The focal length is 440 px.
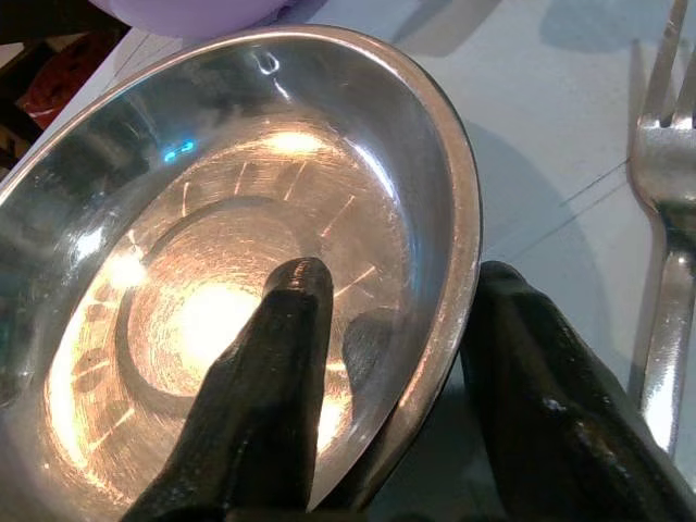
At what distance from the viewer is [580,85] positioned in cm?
11.9

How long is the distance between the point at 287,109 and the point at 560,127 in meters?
0.087

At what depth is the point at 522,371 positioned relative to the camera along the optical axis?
0.068 meters

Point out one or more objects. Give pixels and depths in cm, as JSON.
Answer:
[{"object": "fork", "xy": [666, 272], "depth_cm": 9.0}]

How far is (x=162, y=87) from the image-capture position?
0.531 ft

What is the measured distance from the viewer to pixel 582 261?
9.9 cm

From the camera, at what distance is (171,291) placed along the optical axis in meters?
0.150

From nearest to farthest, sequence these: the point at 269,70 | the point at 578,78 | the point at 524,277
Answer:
1. the point at 524,277
2. the point at 578,78
3. the point at 269,70

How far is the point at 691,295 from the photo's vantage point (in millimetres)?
84

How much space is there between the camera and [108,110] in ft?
0.537

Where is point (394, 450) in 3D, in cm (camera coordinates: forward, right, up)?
(6.7, 0.7, -3.0)

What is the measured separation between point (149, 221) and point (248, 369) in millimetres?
126

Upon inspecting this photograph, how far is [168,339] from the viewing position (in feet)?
0.464

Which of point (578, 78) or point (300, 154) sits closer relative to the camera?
point (578, 78)

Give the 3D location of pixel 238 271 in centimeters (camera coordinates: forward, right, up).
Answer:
(14.5, -3.6, -0.6)

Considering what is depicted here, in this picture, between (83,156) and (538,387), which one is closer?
(538,387)

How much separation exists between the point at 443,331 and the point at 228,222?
10.4 centimetres

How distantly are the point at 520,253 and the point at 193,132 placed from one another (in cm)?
12.9
